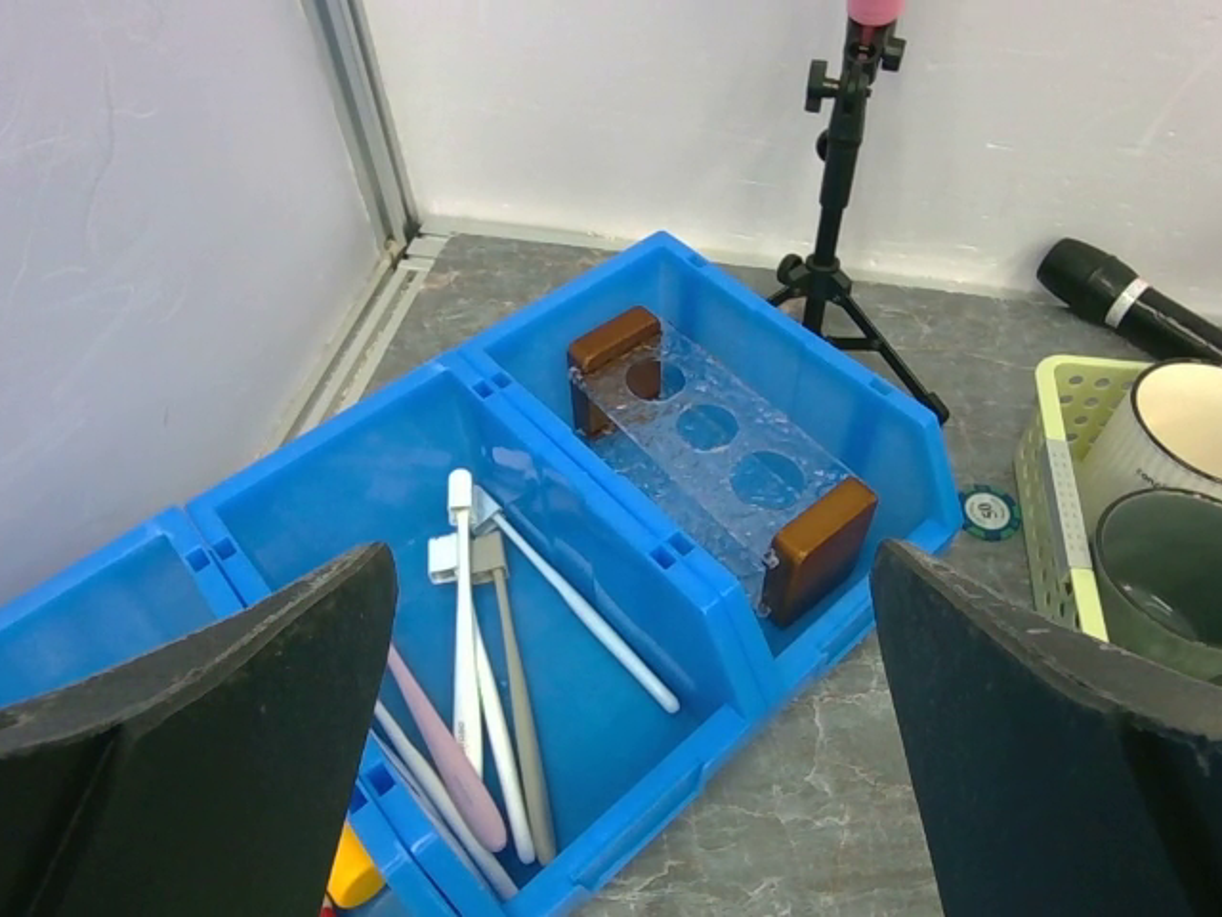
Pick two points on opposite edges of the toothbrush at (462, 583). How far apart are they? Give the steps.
Physical size ≈ 15.9 cm
Edge pixels: (458, 468), (469, 759)
Size in the image = √((469 - 458)² + (759 - 468)²) = 291 px
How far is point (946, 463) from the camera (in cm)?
41.9
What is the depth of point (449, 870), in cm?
29.5
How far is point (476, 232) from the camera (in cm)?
70.4
